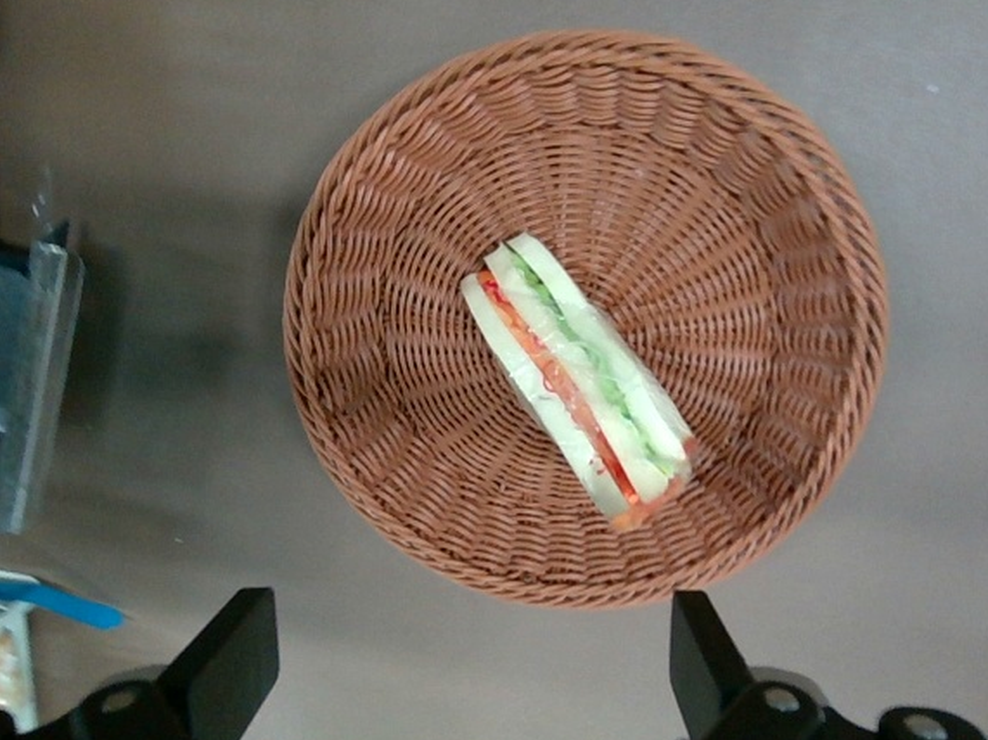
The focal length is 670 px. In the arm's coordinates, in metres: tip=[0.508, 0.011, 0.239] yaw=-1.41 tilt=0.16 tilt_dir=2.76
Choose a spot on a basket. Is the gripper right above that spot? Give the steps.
Basket: at (404, 481)
Where the gripper would land: (526, 406)
Offset right in the picture ≈ -0.075 m
Offset up in the picture ≈ -0.067 m
Picture right, in the arm's axes = (cos(yaw), sin(yaw)) = (cos(-1.41), sin(-1.41)) = (0.160, -0.987)
Picture up, in the arm's axes = (-sin(yaw), cos(yaw)) = (0.987, 0.160)
Move = offset right × picture right + offset up × picture up = -0.075 × (0.160, -0.987) + (-0.067) × (0.987, 0.160) = (-0.078, 0.063) m
New position = tip + move = (0.508, 0.011) + (-0.078, 0.063) = (0.430, 0.074) m
Distance to move = √((-0.078)² + 0.063²) = 0.100 m
Lined up (within 0.02 m)? 0.100 ≥ 0.02, so no
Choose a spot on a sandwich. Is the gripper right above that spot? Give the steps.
Sandwich: at (577, 376)
Where the gripper would land: (526, 406)
Offset right in the picture ≈ 0.023 m
Offset up in the picture ≈ 0.015 m
Picture right, in the arm's axes = (cos(yaw), sin(yaw)) = (cos(-1.41), sin(-1.41)) = (0.160, -0.987)
Picture up, in the arm's axes = (-sin(yaw), cos(yaw)) = (0.987, 0.160)
Move = offset right × picture right + offset up × picture up = 0.023 × (0.160, -0.987) + 0.015 × (0.987, 0.160) = (0.018, -0.020) m
New position = tip + move = (0.508, 0.011) + (0.018, -0.020) = (0.526, -0.009) m
Distance to move = √(0.018² + (-0.020)²) = 0.027 m
Lined up (within 0.02 m)? 0.027 ≥ 0.02, so no
